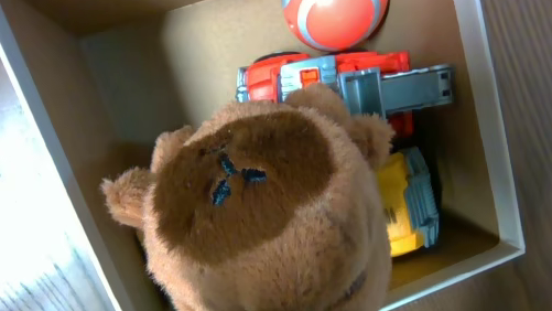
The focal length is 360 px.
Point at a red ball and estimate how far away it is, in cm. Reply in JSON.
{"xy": [332, 22], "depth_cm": 18.6}
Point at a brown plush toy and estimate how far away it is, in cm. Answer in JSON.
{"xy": [253, 206], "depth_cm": 9.0}
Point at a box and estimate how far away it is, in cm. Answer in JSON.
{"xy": [121, 63], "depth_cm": 22.5}
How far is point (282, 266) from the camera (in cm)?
8.2
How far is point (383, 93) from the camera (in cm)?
17.1
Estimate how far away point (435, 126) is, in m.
0.206
